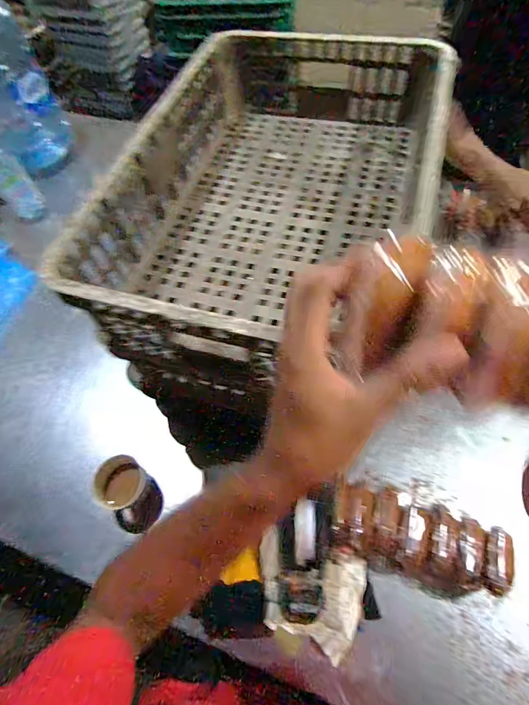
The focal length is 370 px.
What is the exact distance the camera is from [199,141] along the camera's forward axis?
0.665 metres

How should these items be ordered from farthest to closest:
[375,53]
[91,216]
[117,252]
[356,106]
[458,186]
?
[458,186]
[356,106]
[375,53]
[117,252]
[91,216]

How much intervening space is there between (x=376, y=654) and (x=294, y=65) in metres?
0.992

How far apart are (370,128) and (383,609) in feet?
2.732

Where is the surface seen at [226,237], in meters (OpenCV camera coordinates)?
(-0.062, -0.188, 0.609)

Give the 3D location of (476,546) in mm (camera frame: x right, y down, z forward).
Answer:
(298, 272, 523)

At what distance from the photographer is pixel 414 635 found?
552 mm

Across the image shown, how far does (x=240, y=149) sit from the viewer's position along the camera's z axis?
2.358 ft

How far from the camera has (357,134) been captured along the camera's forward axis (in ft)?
2.342

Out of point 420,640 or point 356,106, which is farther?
point 356,106

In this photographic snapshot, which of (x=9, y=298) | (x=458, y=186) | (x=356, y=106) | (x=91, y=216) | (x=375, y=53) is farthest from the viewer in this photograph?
(x=9, y=298)

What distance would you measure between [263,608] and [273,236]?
1.894ft

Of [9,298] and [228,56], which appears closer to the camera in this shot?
[228,56]

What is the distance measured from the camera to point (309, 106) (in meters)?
0.731

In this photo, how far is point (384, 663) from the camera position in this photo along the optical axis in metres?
0.541

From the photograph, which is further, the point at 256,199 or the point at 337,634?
the point at 256,199

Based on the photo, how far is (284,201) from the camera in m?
0.637

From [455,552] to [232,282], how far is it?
19.77 inches

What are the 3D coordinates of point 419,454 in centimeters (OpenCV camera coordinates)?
(27.5, 18.2, 66.2)

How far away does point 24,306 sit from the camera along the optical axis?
3.074ft

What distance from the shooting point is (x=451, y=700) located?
506mm

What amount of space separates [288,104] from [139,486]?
2.527ft

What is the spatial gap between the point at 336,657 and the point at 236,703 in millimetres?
151
